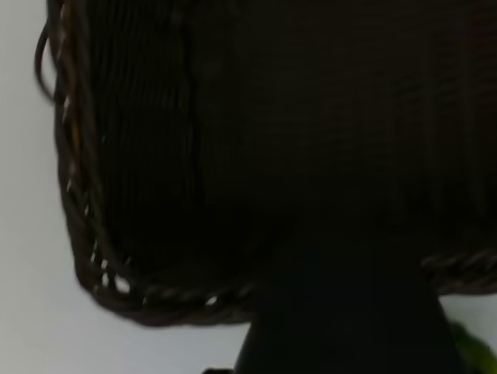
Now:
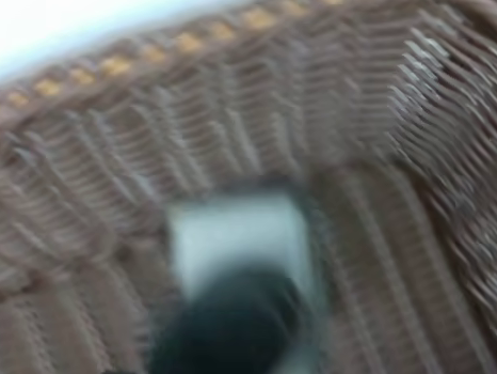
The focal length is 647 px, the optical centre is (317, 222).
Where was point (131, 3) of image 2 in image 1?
out of view
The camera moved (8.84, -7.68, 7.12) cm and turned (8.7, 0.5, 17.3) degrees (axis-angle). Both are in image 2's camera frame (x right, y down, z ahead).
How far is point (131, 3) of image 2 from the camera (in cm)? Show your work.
Same point in image 1: out of view, so can't triangulate
Estimated depth: about 30.2 cm
